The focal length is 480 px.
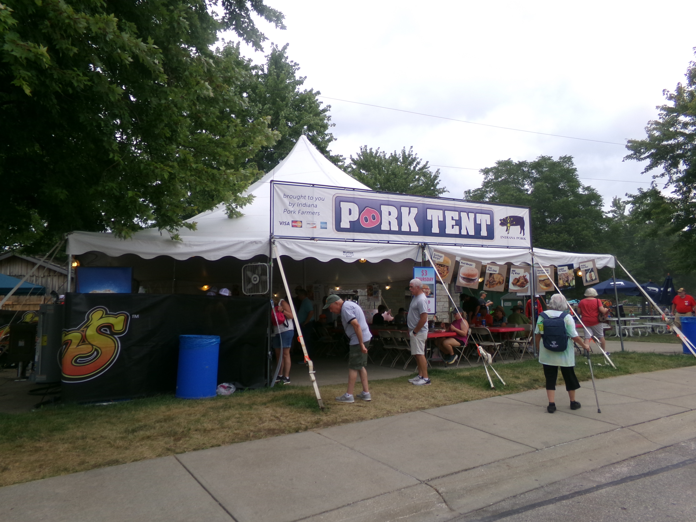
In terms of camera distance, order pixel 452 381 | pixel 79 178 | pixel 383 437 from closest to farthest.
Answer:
pixel 383 437 → pixel 79 178 → pixel 452 381

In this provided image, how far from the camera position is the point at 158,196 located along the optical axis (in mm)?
7293

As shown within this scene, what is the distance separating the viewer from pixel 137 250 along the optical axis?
749 cm

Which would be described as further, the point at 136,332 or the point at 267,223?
the point at 267,223

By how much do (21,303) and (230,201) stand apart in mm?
12799

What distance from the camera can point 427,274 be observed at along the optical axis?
9141 millimetres

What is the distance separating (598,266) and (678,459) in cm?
804

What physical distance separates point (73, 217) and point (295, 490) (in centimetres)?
600

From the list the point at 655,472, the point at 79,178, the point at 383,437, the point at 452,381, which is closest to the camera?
the point at 655,472

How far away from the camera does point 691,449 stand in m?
5.40

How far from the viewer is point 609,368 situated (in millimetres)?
9945

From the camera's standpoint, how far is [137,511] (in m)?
3.70

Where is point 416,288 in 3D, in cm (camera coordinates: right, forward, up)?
(116, 808, -46)

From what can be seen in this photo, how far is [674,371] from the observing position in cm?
995

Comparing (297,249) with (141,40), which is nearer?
(141,40)

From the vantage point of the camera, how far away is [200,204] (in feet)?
26.6

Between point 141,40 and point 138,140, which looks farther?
point 138,140

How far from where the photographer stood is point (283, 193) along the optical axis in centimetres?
836

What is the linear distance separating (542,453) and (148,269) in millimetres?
9794

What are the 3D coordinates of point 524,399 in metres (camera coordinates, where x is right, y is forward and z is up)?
(2.74, 7.50, -2.16)

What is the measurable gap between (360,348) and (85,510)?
4.01 metres

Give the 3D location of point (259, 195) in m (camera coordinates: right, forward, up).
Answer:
(-2.02, 11.02, 1.50)

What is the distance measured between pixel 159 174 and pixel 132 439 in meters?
3.61
